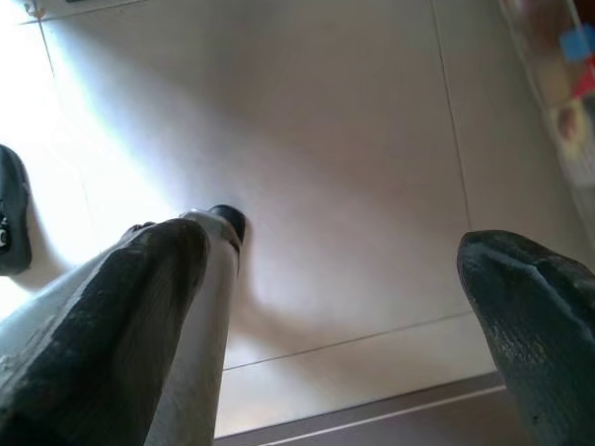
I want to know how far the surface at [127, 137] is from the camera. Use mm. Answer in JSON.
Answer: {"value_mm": 601}
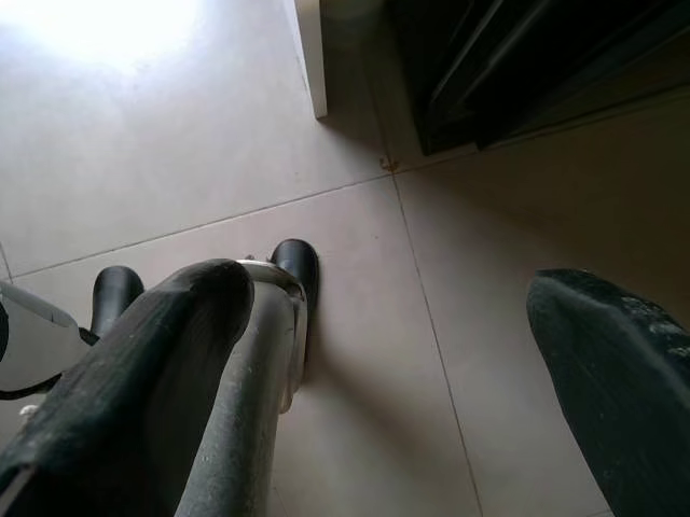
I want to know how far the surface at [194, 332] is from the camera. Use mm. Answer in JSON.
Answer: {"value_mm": 72}
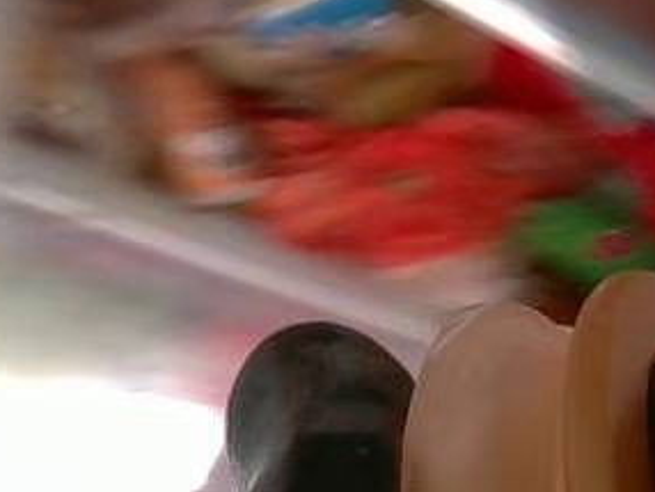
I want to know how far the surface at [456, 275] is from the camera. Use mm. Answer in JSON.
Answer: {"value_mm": 530}
